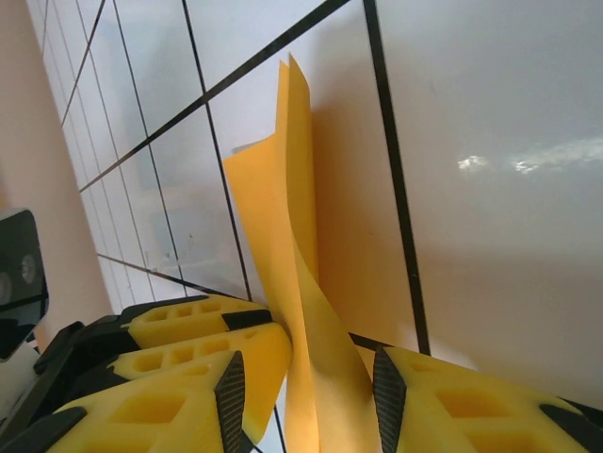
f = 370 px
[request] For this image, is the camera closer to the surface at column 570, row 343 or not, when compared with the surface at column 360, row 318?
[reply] Yes.
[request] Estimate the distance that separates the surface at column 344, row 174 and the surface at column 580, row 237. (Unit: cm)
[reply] ~6.1 centimetres.
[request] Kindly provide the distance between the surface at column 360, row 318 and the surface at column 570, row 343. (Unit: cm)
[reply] ~6.0 centimetres.
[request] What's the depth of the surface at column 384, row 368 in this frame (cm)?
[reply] ~8.5 centimetres.
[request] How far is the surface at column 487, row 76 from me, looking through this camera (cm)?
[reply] ~7.3 centimetres.
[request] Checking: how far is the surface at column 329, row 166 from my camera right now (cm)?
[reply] ~11.6 centimetres.
